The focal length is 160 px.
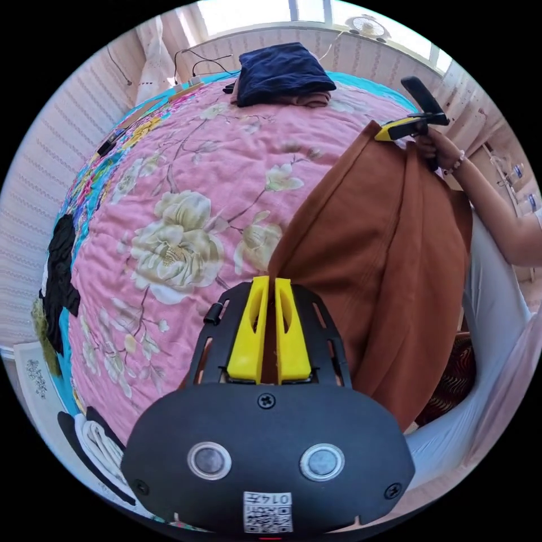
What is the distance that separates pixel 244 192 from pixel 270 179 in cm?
4.1

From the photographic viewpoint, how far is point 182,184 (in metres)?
0.219

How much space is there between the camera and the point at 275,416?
4.1 centimetres

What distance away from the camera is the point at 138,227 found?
8.52 inches

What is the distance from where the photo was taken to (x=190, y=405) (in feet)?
0.138

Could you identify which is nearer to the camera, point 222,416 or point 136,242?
point 222,416

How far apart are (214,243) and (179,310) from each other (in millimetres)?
105

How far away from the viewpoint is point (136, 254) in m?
0.211

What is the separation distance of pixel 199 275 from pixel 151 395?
0.751 feet

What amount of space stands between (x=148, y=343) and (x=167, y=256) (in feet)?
0.467

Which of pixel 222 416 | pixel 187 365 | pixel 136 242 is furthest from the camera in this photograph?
pixel 136 242

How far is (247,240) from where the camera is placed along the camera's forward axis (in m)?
0.190

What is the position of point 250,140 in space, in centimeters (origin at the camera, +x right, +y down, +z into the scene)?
(-4.1, -24.6, 22.4)

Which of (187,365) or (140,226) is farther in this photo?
(140,226)

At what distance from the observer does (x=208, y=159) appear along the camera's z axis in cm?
22.2

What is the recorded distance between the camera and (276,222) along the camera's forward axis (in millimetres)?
188

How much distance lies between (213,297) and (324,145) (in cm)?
29.1

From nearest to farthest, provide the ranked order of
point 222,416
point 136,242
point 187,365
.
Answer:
1. point 222,416
2. point 187,365
3. point 136,242

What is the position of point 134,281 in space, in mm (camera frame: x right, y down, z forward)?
(-233, 8, 206)

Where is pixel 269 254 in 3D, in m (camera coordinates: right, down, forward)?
(-0.005, -0.025, 0.183)

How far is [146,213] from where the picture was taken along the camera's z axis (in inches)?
8.62

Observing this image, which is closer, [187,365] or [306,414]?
[306,414]

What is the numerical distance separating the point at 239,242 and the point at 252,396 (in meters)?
0.170
